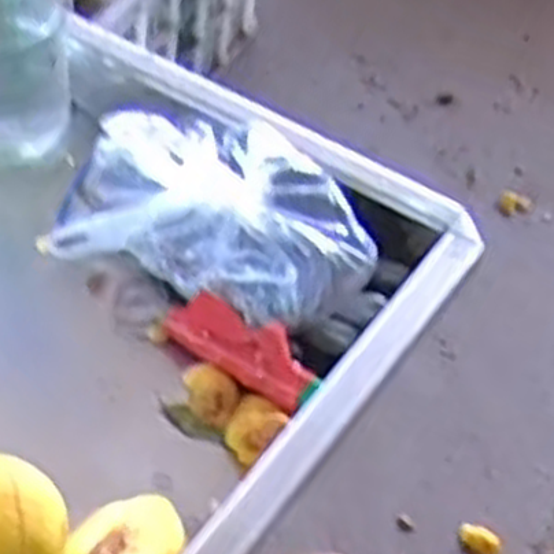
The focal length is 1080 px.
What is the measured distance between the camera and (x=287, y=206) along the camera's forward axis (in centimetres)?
59.6

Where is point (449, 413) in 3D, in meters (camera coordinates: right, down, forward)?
(0.175, 0.140, 1.121)

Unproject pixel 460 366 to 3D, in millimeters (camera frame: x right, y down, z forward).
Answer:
(191, 95, 1157)

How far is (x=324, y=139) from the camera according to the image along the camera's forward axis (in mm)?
643

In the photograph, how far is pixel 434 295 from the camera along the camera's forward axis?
22.89 inches

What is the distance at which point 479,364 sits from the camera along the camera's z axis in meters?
1.167

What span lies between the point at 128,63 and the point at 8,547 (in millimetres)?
345

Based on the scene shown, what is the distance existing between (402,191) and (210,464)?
0.196m

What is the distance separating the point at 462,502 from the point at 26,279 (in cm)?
56.5

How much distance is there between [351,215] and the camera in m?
0.606

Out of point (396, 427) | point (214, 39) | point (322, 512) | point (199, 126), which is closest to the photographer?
point (199, 126)

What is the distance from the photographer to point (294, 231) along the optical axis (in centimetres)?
59.2

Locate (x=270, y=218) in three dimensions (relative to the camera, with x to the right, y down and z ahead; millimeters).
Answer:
(-4, -31, 589)

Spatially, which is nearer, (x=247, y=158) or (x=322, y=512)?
(x=247, y=158)

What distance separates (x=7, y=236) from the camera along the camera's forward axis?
637 mm

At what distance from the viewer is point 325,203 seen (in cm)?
60.6

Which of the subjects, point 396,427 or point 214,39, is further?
point 214,39

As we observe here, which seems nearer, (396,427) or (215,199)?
(215,199)

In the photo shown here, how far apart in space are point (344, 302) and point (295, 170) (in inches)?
3.24

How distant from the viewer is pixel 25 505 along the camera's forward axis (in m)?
0.453

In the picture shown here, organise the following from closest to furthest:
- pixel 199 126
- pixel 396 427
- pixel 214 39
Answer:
pixel 199 126 → pixel 396 427 → pixel 214 39

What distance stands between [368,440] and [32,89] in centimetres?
53.3

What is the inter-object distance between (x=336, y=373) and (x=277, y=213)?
3.66 inches
